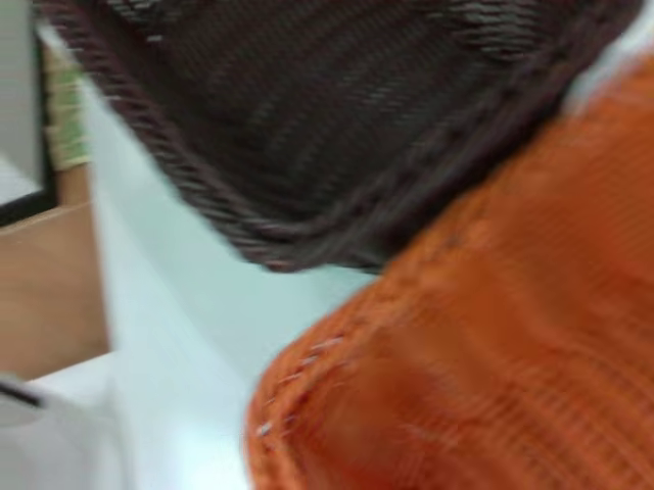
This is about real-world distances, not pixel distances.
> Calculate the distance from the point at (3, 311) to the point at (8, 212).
around 6.9 in
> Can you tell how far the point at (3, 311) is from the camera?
around 43.4 in
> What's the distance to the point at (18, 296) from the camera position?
around 43.7 in
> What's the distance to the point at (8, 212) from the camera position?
around 42.5 in
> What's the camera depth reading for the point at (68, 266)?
around 43.8 in
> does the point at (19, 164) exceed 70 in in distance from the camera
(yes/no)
no
